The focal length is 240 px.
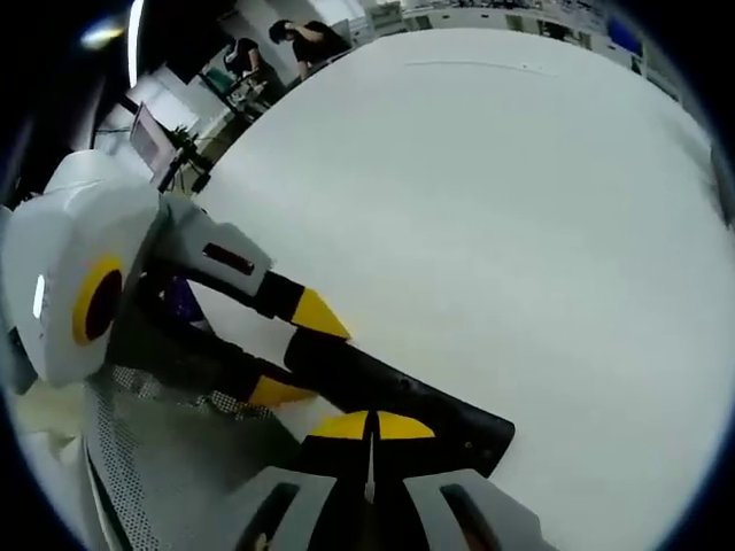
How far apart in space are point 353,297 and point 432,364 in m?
0.07

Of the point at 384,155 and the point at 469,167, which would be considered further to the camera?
the point at 384,155

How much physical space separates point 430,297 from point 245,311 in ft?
0.58

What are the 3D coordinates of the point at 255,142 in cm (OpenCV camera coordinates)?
(-25.5, -33.9, 42.3)

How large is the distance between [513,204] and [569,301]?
0.08 metres

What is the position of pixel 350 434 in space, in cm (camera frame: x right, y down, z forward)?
(-0.7, 5.4, 8.1)

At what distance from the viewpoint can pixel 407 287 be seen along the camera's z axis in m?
0.16

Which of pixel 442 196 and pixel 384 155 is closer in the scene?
pixel 442 196

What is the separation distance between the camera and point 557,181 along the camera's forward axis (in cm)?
13.6

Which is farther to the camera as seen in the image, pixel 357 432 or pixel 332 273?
pixel 332 273

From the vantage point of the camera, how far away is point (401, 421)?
90 mm

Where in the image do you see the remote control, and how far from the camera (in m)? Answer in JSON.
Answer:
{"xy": [402, 396], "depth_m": 0.128}

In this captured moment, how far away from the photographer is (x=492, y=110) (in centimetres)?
18.9

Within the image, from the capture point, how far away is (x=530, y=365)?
0.11 metres

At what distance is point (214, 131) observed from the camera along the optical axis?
124.2 centimetres

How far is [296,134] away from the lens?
1.101 feet

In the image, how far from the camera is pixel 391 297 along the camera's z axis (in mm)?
162

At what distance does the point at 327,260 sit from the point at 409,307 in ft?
0.27
